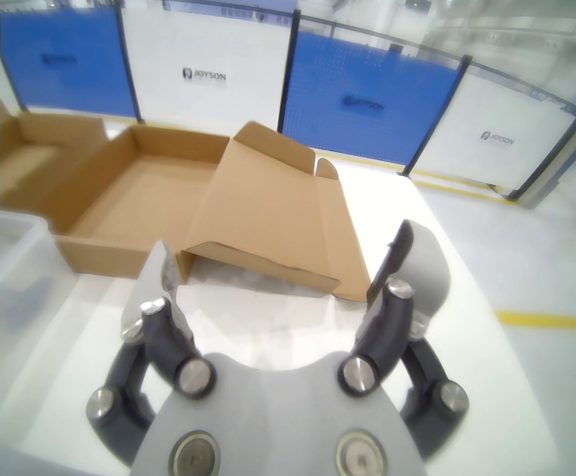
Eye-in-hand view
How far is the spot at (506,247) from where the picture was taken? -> The spot at (506,247) lies at roughly 1.85m from the camera.
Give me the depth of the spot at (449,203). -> The spot at (449,203) is at a depth of 2.20m.
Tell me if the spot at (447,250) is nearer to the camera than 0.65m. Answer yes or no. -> yes
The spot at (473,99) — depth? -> The depth of the spot at (473,99) is 1.91m.
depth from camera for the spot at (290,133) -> Relative to the camera, the spot at (290,133) sits at a depth of 2.27m.
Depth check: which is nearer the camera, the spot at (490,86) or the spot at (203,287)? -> Of the spot at (490,86) and the spot at (203,287), nearest the camera position is the spot at (203,287).
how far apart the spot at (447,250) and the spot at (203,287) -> From the spot at (447,250) to the spot at (203,287) it is 0.45m.
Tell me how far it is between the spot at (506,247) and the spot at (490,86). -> The direct distance between the spot at (506,247) and the spot at (490,86) works out to 1.51m.
